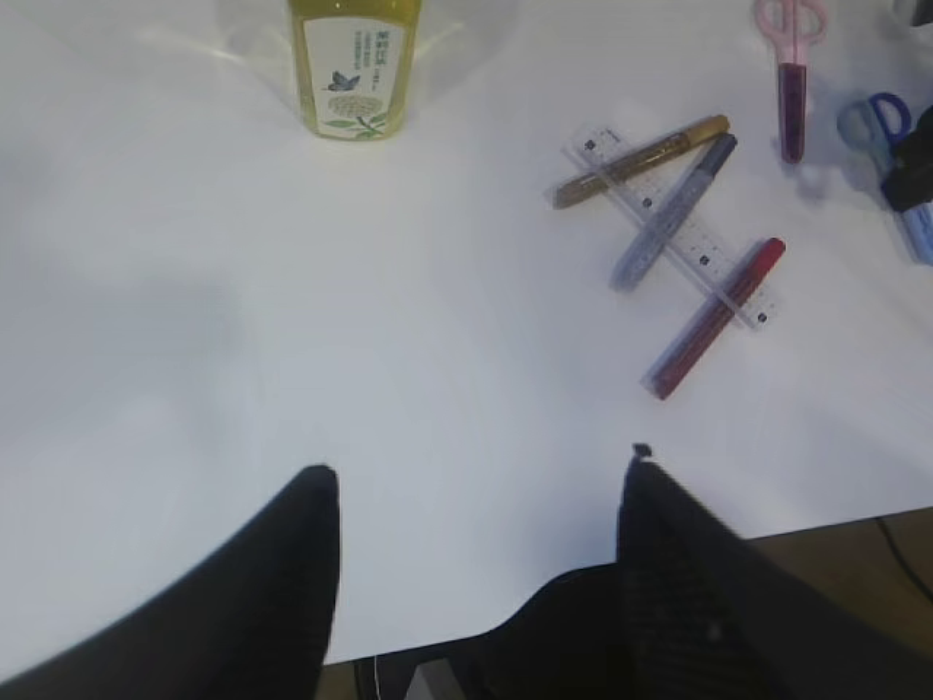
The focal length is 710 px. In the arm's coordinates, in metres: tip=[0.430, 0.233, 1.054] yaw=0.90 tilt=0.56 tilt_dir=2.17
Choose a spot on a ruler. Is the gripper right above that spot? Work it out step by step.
Ruler: at (707, 260)
Spot straight below the gripper: (378, 465)
Gap right in the image ≈ 0.200 m
Gap up in the image ≈ 0.126 m
Image right, in the arm's axes = (cos(yaw), sin(yaw)) = (cos(0.90), sin(0.90)) = (0.622, 0.783)
Image up, in the arm's axes = (-sin(yaw), cos(yaw)) = (-0.783, 0.622)
Move = gap right · image right + gap up · image up = 0.200 · (0.622, 0.783) + 0.126 · (-0.783, 0.622) = (0.026, 0.235) m
New position = tip + move = (0.430, 0.233) + (0.026, 0.235) = (0.456, 0.468) m
Distance to move = √(0.026² + 0.235²) = 0.236 m
Lined up (within 0.02 m)? 0.236 ≥ 0.02, so no
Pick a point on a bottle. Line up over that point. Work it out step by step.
Bottle: at (356, 66)
Spot straight below the gripper: (378, 465)
Gap right in the image ≈ -0.020 m
Gap up in the image ≈ 0.188 m
Image right, in the arm's axes = (cos(yaw), sin(yaw)) = (cos(0.90), sin(0.90)) = (0.622, 0.783)
Image up, in the arm's axes = (-sin(yaw), cos(yaw)) = (-0.783, 0.622)
Move = gap right · image right + gap up · image up = -0.020 · (0.622, 0.783) + 0.188 · (-0.783, 0.622) = (-0.160, 0.101) m
New position = tip + move = (0.430, 0.233) + (-0.160, 0.101) = (0.270, 0.334) m
Distance to move = √((-0.160)² + 0.101²) = 0.189 m
Lined up before the move (within 0.02 m)? 0.189 ≥ 0.02, so no
